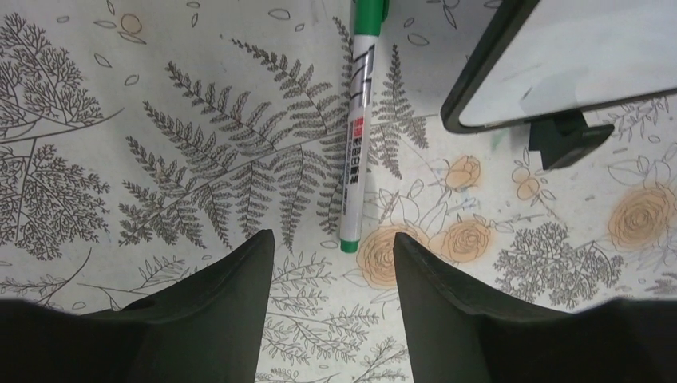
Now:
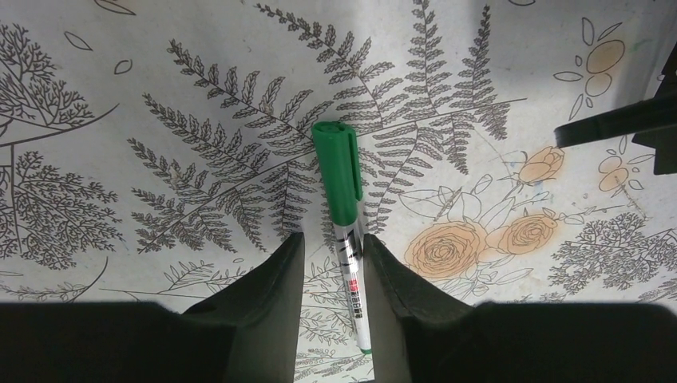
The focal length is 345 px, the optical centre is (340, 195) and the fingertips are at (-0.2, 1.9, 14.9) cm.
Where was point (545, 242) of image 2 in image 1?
[484, 251]
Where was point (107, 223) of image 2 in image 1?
[96, 214]
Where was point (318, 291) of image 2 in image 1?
[280, 296]
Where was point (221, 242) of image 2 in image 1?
[193, 237]
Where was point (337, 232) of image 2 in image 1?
[294, 230]
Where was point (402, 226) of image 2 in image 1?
[351, 227]
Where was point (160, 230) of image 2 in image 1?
[140, 223]
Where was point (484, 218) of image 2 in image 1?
[423, 222]
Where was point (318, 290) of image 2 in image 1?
[279, 295]
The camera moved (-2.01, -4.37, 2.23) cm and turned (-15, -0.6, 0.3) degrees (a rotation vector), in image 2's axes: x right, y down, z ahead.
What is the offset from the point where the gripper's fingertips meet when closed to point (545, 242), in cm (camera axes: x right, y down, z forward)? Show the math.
Same point in image 1: (484, 251)
Lens distortion: small
With the camera's turn undone = (484, 251) rotated by (15, 0.6, -0.3) degrees = (487, 159)
Disparity in y = 159 - 242 = -83 px
Pixels from centre = 159 - 195 = -36 px
Depth = (focal length × move down - pixels from centre × move ahead) / disparity = (345 × (-4.37) - (-36) × 2.23) / (-83) = (-1507.65 - (-80.28)) / (-83) = -1427.37 / (-83) = 17.2 cm
Right of the camera ≈ 10.4 cm
Down from the camera ≈ 2.4 cm
Offset = (right, down, depth) - fingertips = (10.4, 2.4, 17.2) - (-0.2, 1.9, 14.9) = (10.6, 0.5, 2.3) cm
Between the fingers? no
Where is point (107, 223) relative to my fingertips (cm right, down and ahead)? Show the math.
Same point in image 1: (96, 214)
Lens distortion: small
With the camera's turn undone = (96, 214) rotated by (15, 0.6, -0.3) degrees = (97, 124)
Disparity in y = 124 - 223 = -99 px
Pixels from centre = 124 - 195 = -71 px
Depth = (focal length × move down - pixels from centre × move ahead) / disparity = (345 × (-4.37) - (-71) × 2.23) / (-99) = (-1507.65 - (-158.33)) / (-99) = -1349.32 / (-99) = 13.6 cm
Right of the camera = (x - centre x) × depth / focal length = (107 - 340) × 13.6 / 345 = -9.2 cm
Down from the camera = (y - centre y) × depth / focal length = (223 - 195) × 13.6 / 345 = 1.1 cm
Offset = (right, down, depth) - fingertips = (-9.2, 1.1, 13.6) - (-0.2, 1.9, 14.9) = (-9.0, -0.8, -1.3) cm
Between the fingers? no
